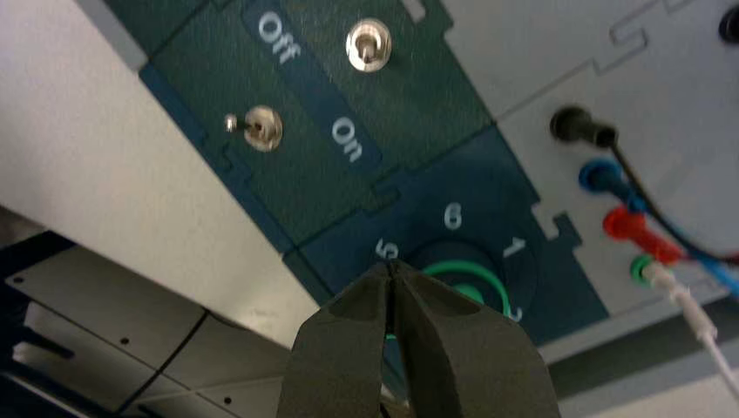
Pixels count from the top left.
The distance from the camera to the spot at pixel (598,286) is 0.153 meters.
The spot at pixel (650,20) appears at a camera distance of 0.120 meters.
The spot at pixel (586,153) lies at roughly 0.136 meters from the camera.
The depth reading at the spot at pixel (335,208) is 0.159 meters.
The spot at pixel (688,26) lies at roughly 0.119 meters from the camera.
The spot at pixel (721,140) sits 0.128 meters from the camera.
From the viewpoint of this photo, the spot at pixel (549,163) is 0.139 meters away.
